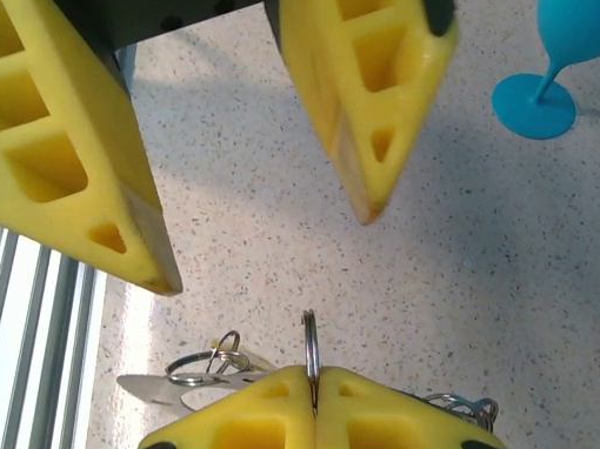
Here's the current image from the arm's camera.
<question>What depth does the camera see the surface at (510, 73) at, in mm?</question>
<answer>~433 millimeters.</answer>
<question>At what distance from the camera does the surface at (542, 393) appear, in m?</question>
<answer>~0.310 meters.</answer>
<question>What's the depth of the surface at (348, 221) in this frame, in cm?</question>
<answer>~37.3 centimeters.</answer>
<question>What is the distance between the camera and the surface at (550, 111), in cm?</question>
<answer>~40.7 centimeters.</answer>
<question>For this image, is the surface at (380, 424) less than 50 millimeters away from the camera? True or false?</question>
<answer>False.</answer>
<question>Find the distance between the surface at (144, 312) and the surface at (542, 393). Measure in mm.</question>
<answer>~290 millimeters.</answer>
